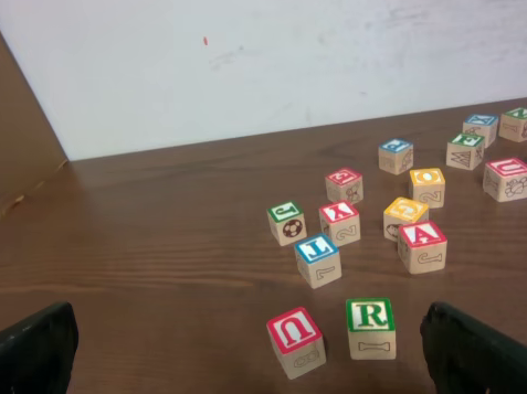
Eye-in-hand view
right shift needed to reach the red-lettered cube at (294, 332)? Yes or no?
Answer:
yes
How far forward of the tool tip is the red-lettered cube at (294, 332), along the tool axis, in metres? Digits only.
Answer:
0.107
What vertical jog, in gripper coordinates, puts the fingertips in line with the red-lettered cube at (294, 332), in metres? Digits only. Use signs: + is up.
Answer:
-0.118
